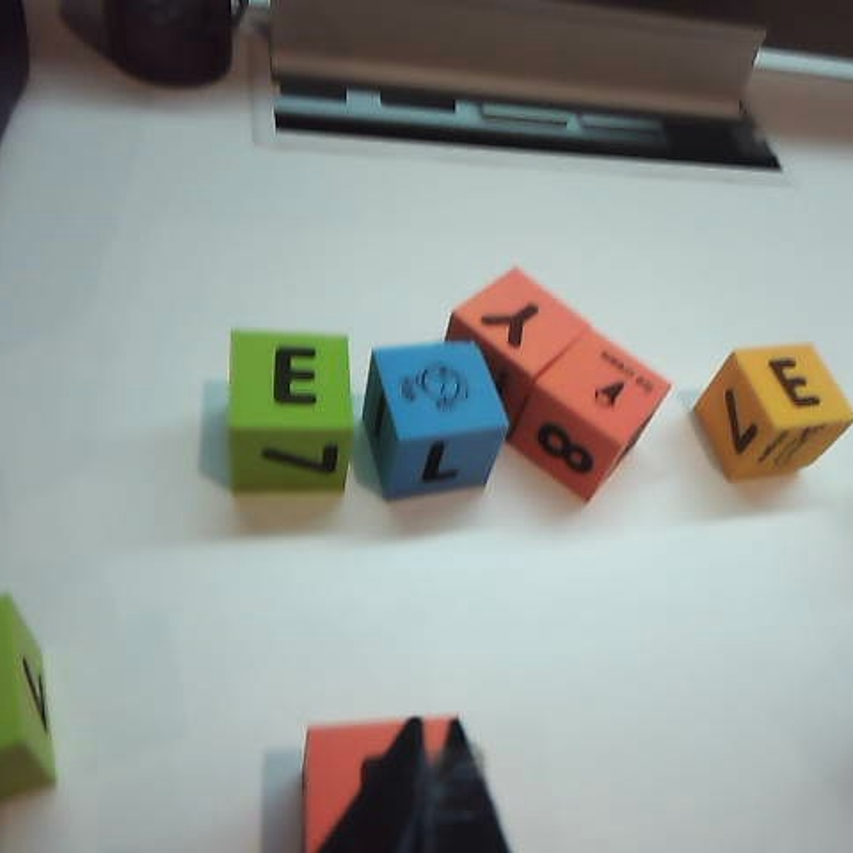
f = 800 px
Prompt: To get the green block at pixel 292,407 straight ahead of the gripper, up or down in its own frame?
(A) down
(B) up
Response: A

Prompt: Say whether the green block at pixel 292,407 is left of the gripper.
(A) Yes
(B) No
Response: A

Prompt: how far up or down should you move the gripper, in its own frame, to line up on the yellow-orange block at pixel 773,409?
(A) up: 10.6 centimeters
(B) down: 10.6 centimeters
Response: B

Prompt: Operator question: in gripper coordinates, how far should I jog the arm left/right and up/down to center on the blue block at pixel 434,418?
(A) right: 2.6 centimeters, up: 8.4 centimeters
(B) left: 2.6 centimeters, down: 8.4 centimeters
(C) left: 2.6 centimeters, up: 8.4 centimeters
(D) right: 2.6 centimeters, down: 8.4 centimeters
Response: B

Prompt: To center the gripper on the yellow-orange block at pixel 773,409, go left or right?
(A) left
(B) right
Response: B

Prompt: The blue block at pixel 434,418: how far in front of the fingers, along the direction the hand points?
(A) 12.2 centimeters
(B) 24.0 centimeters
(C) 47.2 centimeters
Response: B

